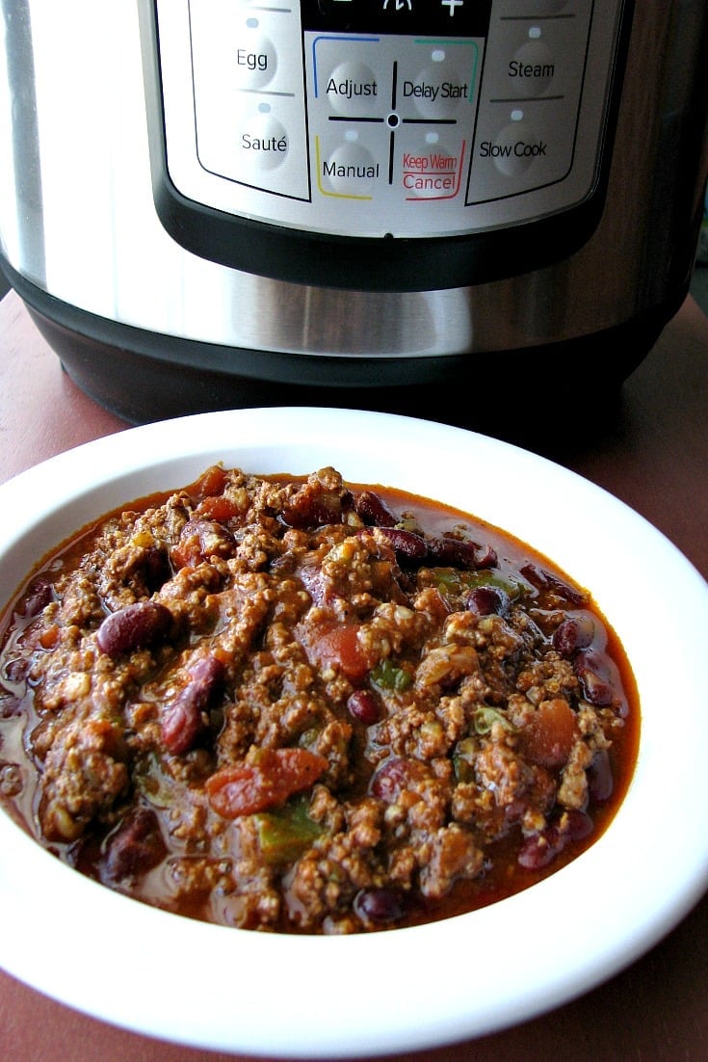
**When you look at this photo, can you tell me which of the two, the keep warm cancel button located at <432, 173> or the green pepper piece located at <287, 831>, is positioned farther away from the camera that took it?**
keep warm cancel button

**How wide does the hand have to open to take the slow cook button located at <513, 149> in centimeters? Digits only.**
2.0

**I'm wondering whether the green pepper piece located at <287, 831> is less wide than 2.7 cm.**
Yep.

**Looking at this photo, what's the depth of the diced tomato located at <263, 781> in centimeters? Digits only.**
34.0

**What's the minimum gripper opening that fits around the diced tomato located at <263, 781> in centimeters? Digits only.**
1.3

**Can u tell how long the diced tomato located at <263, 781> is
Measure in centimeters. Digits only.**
3.1

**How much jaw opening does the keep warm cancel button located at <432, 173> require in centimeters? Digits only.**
1.8

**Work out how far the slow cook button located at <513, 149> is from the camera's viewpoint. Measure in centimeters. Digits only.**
40.1

